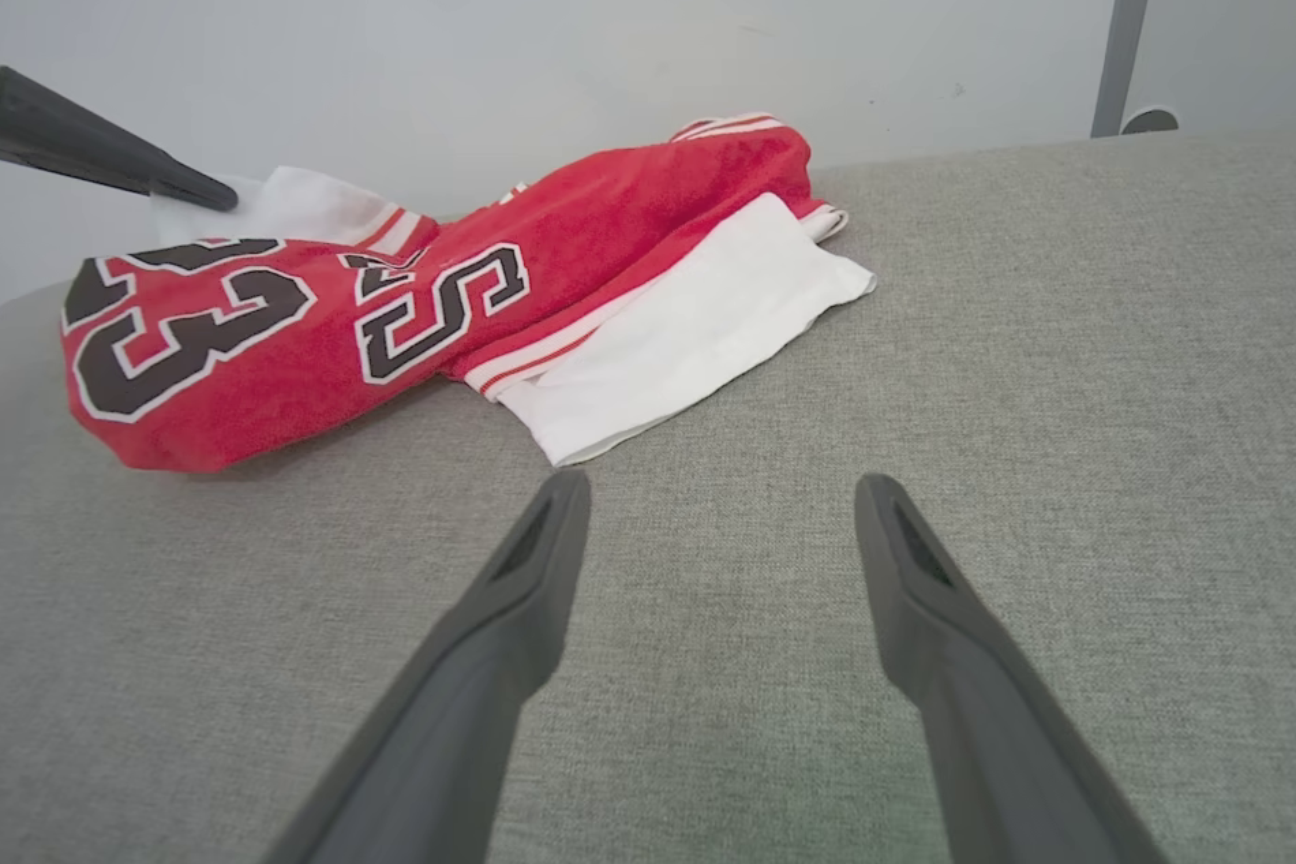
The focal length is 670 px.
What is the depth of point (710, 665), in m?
0.171
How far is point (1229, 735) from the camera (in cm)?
14.0
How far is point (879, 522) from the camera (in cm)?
9.5
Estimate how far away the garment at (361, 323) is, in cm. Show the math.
True size ≈ 29.0 cm
Edges: (68, 359), (856, 264)
Size in pixels = √((856 - 68)² + (359 - 264)²) = 794 px
Depth = focal length × true size / size in pixels = 670 × 29.0 / 794 = 24.5 cm
